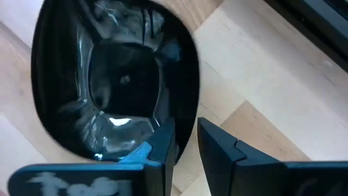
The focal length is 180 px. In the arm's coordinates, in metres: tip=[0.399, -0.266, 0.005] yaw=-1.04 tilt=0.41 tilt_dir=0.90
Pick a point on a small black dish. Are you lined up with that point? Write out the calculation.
Small black dish: at (108, 82)
Where the gripper would land: (190, 125)
Error right in the image ~ -0.054 m
Error up in the image ~ 0.028 m
Image right, in the arm's axes = (cos(yaw), sin(yaw)) = (cos(-1.04), sin(-1.04)) = (0.506, -0.862)
Image up, in the arm's axes = (-sin(yaw), cos(yaw)) = (0.862, 0.506)
Move = error right * image right + error up * image up = -0.054 * (0.506, -0.862) + 0.028 * (0.862, 0.506) = (-0.003, 0.061) m
Target = tip + move = (0.399, -0.266) + (-0.003, 0.061) = (0.396, -0.205) m
Distance to move = sqrt((-0.003)**2 + 0.061**2) = 0.061 m
Lined up (within 0.02 m)? 0.061 >= 0.02, so no
